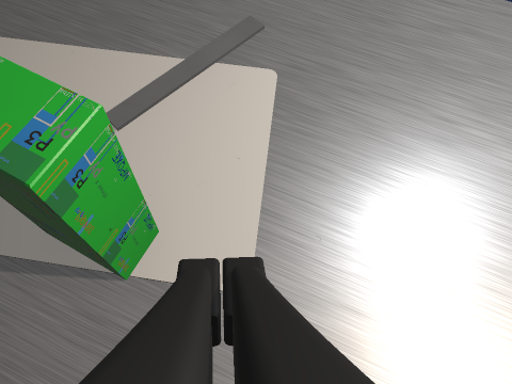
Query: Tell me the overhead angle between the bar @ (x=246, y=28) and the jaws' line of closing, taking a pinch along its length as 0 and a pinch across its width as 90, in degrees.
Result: 41
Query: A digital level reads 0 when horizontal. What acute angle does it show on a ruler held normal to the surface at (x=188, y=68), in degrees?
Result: 90
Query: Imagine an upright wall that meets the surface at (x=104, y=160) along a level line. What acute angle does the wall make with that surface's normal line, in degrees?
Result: 90
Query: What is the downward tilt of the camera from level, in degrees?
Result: 64
